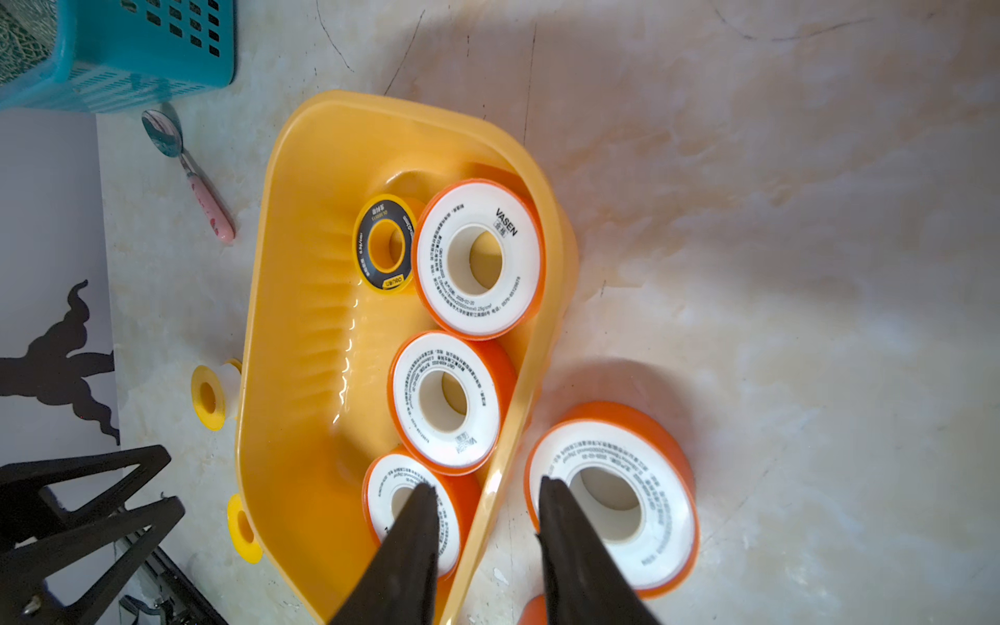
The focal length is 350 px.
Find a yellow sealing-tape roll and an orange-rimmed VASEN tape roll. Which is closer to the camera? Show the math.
Yellow sealing-tape roll: pixel (213, 383), depth ≈ 31.7 cm
Orange-rimmed VASEN tape roll: pixel (623, 467), depth ≈ 14.6 cm
Depths: 14.6 < 31.7
Answer: orange-rimmed VASEN tape roll
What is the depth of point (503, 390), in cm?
17.5
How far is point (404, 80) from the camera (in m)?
0.217
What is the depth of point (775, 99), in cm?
13.2
